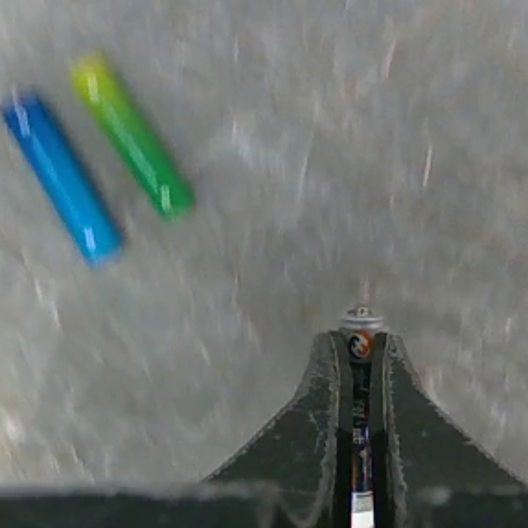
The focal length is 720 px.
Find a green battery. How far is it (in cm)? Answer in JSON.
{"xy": [100, 85], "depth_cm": 17.2}
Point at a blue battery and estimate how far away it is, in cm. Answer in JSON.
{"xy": [30, 120], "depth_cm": 16.8}
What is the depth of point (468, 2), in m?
0.213
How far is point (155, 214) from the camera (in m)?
0.191
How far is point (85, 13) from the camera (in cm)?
17.7
